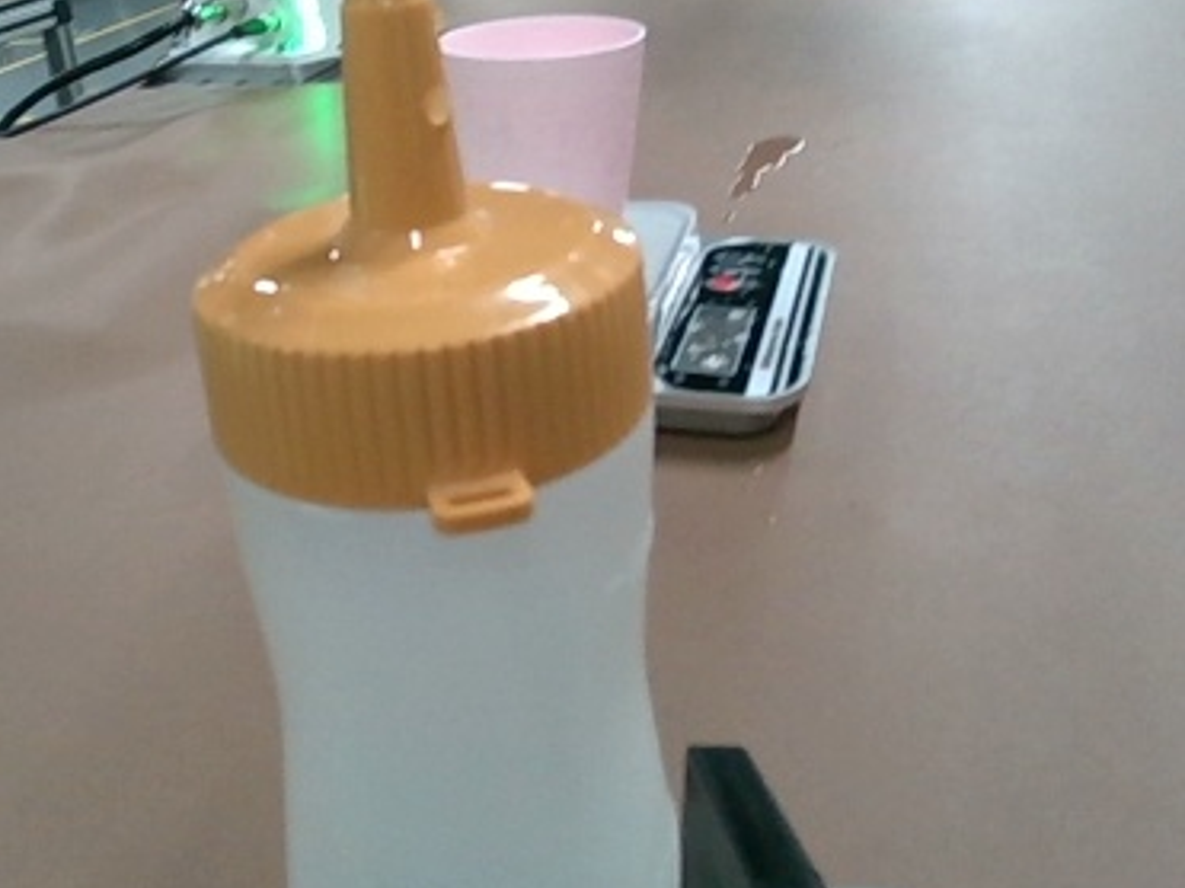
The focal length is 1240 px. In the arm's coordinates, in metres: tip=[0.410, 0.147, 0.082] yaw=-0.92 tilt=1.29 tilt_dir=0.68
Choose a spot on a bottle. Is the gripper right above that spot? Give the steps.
Bottle: pixel (423, 346)
Going straight down, the gripper lands at: (331, 768)
Offset right in the image ≈ 0.020 m
Offset up in the image ≈ -0.019 m, ignoring height (the point only appears above the landing spot because of the viewpoint)
Image right, in the arm's axes = (cos(yaw), sin(yaw)) = (cos(-0.92), sin(-0.92)) = (0.606, -0.796)
Image up, in the arm's axes = (-sin(yaw), cos(yaw)) = (0.796, 0.606)
Move = offset right × image right + offset up × image up = 0.020 × (0.606, -0.796) + (-0.019) × (0.796, 0.606) = (-0.003, -0.027) m
New position = tip + move = (0.410, 0.147) + (-0.003, -0.027) = (0.407, 0.120) m
Distance to move = √((-0.003)² + (-0.027)²) = 0.027 m
Lined up (within 0.02 m)? 0.027 ≥ 0.02, so no
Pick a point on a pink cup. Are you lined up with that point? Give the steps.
Pink cup: pixel (544, 87)
Going straight down, the gripper lands at: (331, 768)
Offset right in the image ≈ 0.062 m
Offset up in the image ≈ 0.287 m
Image right, in the arm's axes = (cos(yaw), sin(yaw)) = (cos(-0.92), sin(-0.92)) = (0.606, -0.796)
Image up, in the arm's axes = (-sin(yaw), cos(yaw)) = (0.796, 0.606)
Move = offset right × image right + offset up × image up = 0.062 × (0.606, -0.796) + 0.287 × (0.796, 0.606) = (0.266, 0.125) m
New position = tip + move = (0.410, 0.147) + (0.266, 0.125) = (0.676, 0.272) m
Distance to move = √(0.266² + 0.125²) = 0.294 m
Lined up (within 0.02 m)? 0.294 ≥ 0.02, so no
